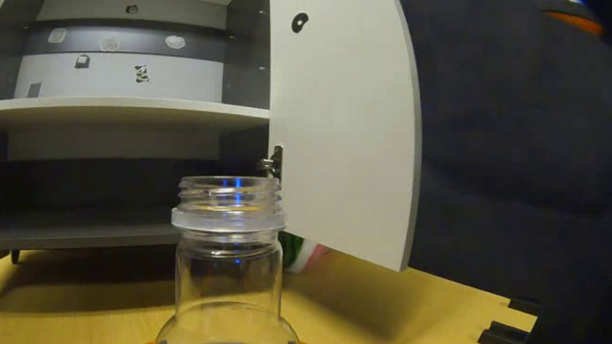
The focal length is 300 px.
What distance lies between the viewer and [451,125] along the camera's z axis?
100.9 cm

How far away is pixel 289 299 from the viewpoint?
0.424 metres

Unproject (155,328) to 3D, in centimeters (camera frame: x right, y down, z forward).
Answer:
(-17.8, 21.9, 28.3)

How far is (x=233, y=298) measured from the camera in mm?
85

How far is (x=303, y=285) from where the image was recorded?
48.4cm

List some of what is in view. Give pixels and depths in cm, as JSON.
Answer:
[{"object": "cabinet", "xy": [117, 111], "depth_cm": 33.6}]

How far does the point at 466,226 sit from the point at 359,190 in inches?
35.49

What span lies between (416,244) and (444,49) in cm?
90.0

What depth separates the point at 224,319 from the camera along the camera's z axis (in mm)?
83

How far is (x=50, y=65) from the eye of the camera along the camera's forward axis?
42.7 cm

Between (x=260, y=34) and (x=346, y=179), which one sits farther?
(x=260, y=34)

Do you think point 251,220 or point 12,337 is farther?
point 12,337

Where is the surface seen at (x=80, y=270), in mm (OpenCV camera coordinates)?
(-403, 194, 397)

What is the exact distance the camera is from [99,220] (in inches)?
15.10

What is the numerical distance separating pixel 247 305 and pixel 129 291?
0.407 metres

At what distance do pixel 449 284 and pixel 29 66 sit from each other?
103.1cm

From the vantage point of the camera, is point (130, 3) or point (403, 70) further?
point (130, 3)

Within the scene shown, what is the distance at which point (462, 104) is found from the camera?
3.421 ft
